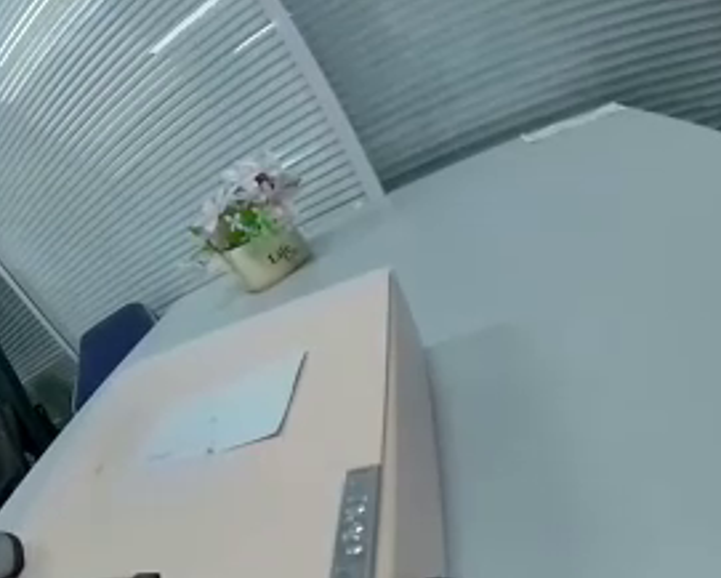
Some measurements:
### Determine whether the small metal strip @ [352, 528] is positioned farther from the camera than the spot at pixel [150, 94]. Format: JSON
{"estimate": false}

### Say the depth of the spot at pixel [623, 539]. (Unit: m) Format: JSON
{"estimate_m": 0.119}

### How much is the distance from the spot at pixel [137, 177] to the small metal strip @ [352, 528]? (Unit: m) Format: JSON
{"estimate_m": 0.946}

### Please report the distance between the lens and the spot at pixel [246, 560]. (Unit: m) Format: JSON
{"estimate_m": 0.086}

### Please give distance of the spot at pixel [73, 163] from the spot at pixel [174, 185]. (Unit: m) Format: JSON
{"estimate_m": 0.281}

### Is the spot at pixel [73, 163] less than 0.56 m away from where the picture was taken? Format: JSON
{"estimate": false}

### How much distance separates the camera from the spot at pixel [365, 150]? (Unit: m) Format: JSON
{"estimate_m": 0.767}

